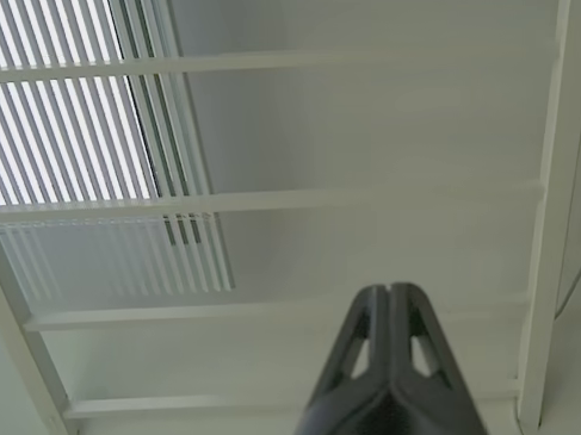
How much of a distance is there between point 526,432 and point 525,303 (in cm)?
27.8

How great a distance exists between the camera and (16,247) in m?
1.02

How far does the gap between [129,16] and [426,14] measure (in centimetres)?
43.8

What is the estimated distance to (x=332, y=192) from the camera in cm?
82.1

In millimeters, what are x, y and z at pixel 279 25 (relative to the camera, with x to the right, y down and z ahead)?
(-13, -303, 952)

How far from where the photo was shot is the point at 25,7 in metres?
0.81

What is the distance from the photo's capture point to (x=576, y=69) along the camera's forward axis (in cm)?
68.8

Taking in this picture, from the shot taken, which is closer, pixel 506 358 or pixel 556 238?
pixel 556 238

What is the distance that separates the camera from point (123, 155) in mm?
879

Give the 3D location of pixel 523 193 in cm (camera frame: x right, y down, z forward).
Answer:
(32.6, -3.4, 78.4)

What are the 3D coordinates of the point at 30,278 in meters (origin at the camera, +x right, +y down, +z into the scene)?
(-0.437, 0.106, 1.049)

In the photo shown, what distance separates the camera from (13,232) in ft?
3.28

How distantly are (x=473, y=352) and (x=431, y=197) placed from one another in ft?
1.21

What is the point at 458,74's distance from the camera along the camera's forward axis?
0.94 meters

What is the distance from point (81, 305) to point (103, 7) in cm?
52.9

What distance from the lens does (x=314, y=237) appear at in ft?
3.65

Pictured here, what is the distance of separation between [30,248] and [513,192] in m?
0.79

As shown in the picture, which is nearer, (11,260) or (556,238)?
(556,238)

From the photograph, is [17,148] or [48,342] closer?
[17,148]

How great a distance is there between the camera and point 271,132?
1041 millimetres

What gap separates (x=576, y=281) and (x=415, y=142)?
39.2 centimetres
